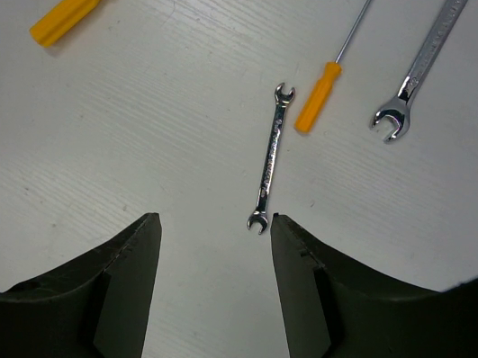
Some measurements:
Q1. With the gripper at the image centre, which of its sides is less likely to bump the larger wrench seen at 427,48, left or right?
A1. left

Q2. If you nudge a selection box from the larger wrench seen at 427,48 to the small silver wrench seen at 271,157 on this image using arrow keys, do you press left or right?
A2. left

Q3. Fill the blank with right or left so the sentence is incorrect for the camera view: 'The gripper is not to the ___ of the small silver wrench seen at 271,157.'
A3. left

